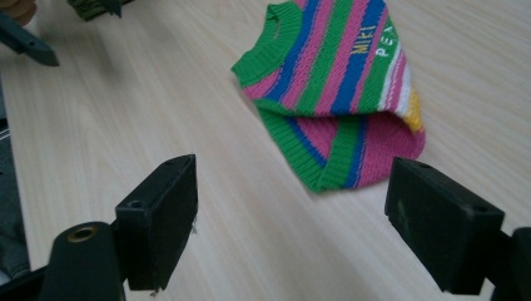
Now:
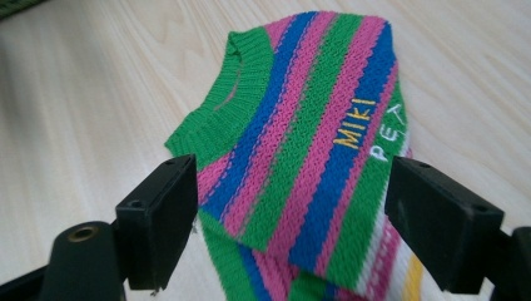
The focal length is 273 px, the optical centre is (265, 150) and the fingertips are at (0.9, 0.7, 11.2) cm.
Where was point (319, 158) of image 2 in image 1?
[342, 64]
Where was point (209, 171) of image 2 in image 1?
[265, 81]
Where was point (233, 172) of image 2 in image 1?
[282, 80]
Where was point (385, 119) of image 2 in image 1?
[383, 34]
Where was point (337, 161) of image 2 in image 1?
[354, 62]
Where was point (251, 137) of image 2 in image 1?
[293, 55]
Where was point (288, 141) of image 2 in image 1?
[319, 56]
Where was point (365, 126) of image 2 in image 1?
[370, 40]
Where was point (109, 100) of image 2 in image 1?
[181, 55]
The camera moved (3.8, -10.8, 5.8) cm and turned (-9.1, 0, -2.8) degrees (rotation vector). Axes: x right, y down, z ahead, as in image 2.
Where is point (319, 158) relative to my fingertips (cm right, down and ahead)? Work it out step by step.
Same point in image 1: (342, 64)
Lens distortion: small
With the camera's turn undone = (342, 64) rotated by (9.1, 0, 2.8) degrees = (353, 18)
Shift in y = 18 − 158 = -140 px
Pixels from centre = 18 − 150 = -132 px
Depth = (focal length × move down − pixels from centre × move ahead) ÷ shift = (273 × (-10.8) − (-132) × 5.8) ÷ (-140) = (-2948.4 − (-765.6)) ÷ (-140) = -2182.8 ÷ (-140) = 15.6 cm
Right of the camera = (x − centre x) × depth ÷ focal length = (319 − 265) × 15.6 ÷ 273 = 3.1 cm
Down from the camera = (y − centre y) × depth ÷ focal length = (158 − 150) × 15.6 ÷ 273 = 0.5 cm
From the fingertips = (right, down, depth) − fingertips = (3.1, 0.5, 15.6) − (0.9, 0.7, 11.2) = (2.2, -0.2, 4.4) cm
Is that point where the fingertips would close? no
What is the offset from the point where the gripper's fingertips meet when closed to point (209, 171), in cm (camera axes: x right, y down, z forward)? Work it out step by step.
Same point in image 1: (265, 81)
Lens distortion: small
With the camera's turn undone = (265, 81) rotated by (9.1, 0, 2.8) degrees = (270, 33)
Shift in y = 33 − 171 = -138 px
Pixels from centre = 33 − 150 = -117 px
Depth = (focal length × move down − pixels from centre × move ahead) ÷ shift = (273 × (-10.8) − (-117) × 5.8) ÷ (-138) = (-2948.4 − (-678.6)) ÷ (-138) = -2269.8 ÷ (-138) = 16.4 cm
Right of the camera = (x − centre x) × depth ÷ focal length = (209 − 265) × 16.4 ÷ 273 = -3.4 cm
Down from the camera = (y − centre y) × depth ÷ focal length = (171 − 150) × 16.4 ÷ 273 = 1.3 cm
From the fingertips = (right, down, depth) − fingertips = (-3.4, 1.3, 16.4) − (0.9, 0.7, 11.2) = (-4.3, 0.6, 5.2) cm
Is that point where the fingertips would close? no
